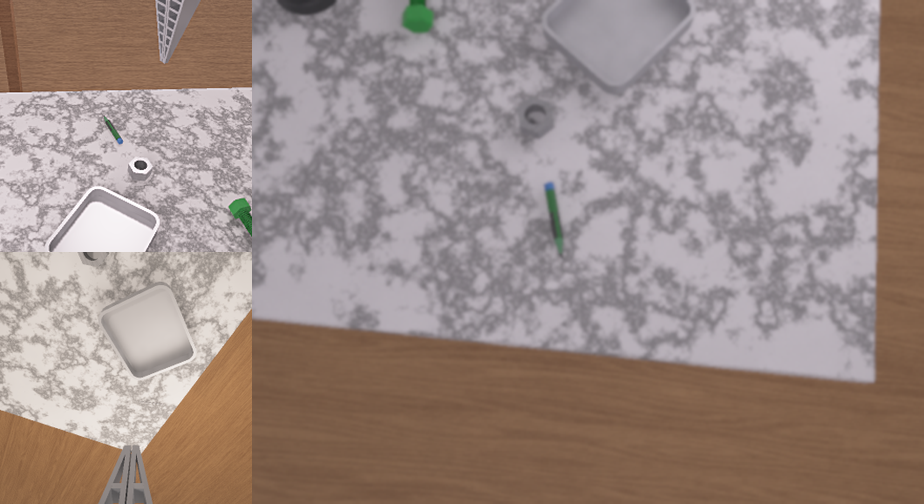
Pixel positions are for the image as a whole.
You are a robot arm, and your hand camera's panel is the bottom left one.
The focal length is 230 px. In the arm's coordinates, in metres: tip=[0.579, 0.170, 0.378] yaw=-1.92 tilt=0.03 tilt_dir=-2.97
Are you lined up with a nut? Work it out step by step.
Nut: pixel (85, 254)
Spot straight below the gripper: (142, 295)
Offset right in the image ≈ -0.081 m
Offset up in the image ≈ 0.063 m
Image right, in the arm's axes = (cos(yaw), sin(yaw)) = (cos(-1.92), sin(-1.92)) = (-0.342, -0.940)
Image up, in the arm's axes = (-sin(yaw), cos(yaw)) = (0.940, -0.342)
Move = offset right × image right + offset up × image up = -0.081 × (-0.342, -0.940) + 0.063 × (0.940, -0.342) = (0.087, 0.055) m
New position = tip + move = (0.579, 0.170) + (0.087, 0.055) = (0.666, 0.225) m
Length of the move = √(0.087² + 0.055²) = 0.103 m
Lined up (within 0.02 m)? 0.103 ≥ 0.02, so no
